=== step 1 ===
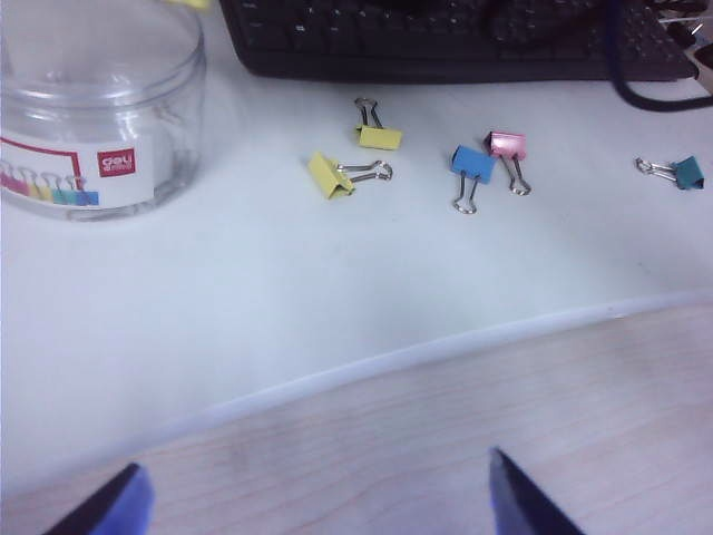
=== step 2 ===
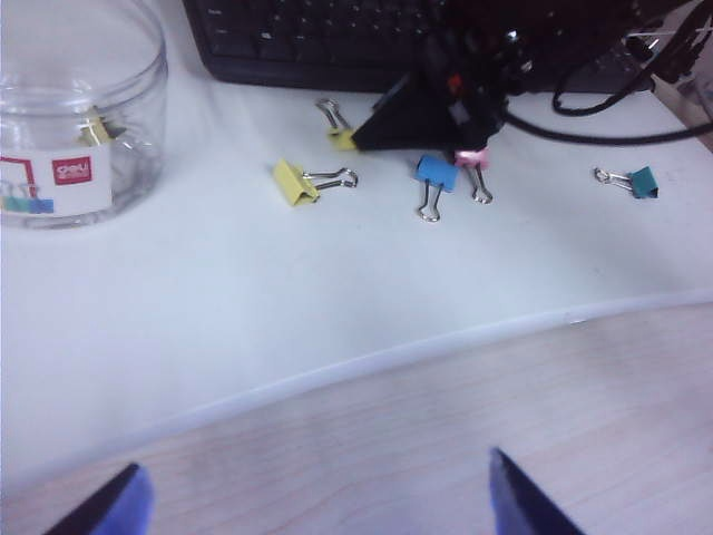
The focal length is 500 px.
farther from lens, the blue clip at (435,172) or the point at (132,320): blue clip at (435,172)
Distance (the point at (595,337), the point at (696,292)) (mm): 72
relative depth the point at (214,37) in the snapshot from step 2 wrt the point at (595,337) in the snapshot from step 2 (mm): -63
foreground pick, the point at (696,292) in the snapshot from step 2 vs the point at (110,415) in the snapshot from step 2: point at (110,415) in the snapshot from step 2
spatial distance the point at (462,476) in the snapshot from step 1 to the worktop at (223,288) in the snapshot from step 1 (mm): 155
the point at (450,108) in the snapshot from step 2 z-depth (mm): 287
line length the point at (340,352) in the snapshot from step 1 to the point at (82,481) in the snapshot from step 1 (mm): 121
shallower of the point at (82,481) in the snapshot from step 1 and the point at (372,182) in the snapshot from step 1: point at (82,481) in the snapshot from step 1
